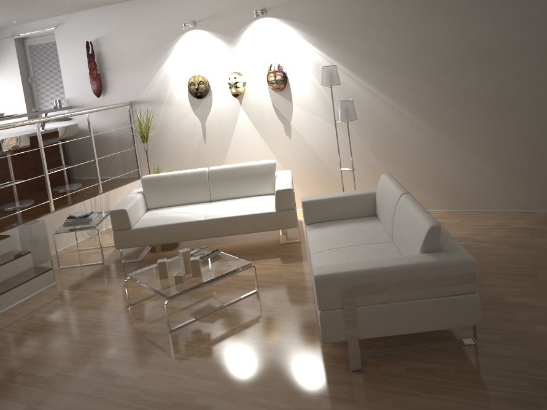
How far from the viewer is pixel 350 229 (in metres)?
4.30

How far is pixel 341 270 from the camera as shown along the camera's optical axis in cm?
310

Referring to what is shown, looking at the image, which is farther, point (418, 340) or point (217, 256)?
point (217, 256)

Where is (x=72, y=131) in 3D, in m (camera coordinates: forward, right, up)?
(7.08, -2.68, 0.98)

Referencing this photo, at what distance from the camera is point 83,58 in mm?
7248

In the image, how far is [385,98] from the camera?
18.5 feet

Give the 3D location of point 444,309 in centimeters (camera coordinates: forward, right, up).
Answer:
(310, 95, -56)

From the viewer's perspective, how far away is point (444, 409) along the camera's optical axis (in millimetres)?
2813

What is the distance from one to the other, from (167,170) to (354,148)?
8.58 feet

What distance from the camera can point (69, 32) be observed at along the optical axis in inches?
284

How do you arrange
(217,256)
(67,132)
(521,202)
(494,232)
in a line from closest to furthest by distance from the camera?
(217,256)
(494,232)
(521,202)
(67,132)

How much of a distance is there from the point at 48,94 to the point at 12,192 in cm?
173

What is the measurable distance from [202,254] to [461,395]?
230 cm

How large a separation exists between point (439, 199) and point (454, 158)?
18.6 inches

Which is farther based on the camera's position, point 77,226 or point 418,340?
point 77,226

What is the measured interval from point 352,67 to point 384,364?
341 cm

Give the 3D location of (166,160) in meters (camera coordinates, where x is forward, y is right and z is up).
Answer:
(7.12, -1.42, 0.59)

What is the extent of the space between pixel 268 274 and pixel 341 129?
2.04m

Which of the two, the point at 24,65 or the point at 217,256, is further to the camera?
the point at 24,65

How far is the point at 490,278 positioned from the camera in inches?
161

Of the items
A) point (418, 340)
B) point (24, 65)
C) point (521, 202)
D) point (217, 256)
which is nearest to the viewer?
point (418, 340)

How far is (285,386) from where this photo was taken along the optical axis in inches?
124

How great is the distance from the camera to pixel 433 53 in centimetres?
528
